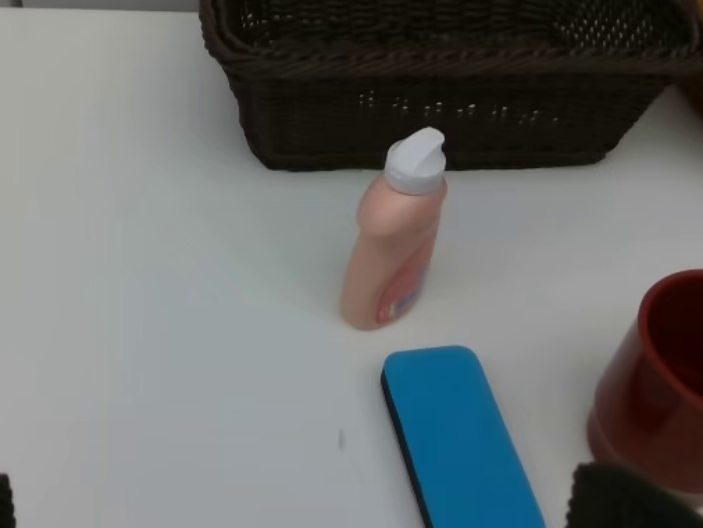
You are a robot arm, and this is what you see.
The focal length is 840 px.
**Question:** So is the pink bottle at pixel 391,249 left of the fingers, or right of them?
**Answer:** right

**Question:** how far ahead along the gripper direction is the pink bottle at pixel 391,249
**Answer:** 29.3cm

